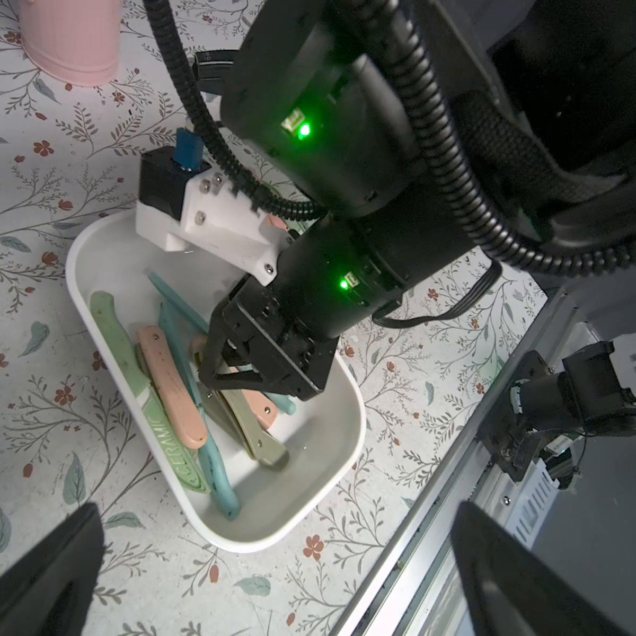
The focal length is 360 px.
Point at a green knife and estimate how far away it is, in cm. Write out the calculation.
Location: (101, 303)
Opposite edges: (95, 292), (196, 491)
Span in pixels = √((196 − 95)² + (491 − 292)²) = 223 px
Physical span ≈ 16.8 cm
Distance from the camera = focal length × physical span / span in pixels = 360 × 16.8 / 223 = 27.1 cm
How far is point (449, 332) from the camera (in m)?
0.478
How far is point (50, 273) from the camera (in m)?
0.295
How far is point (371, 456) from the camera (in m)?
0.358
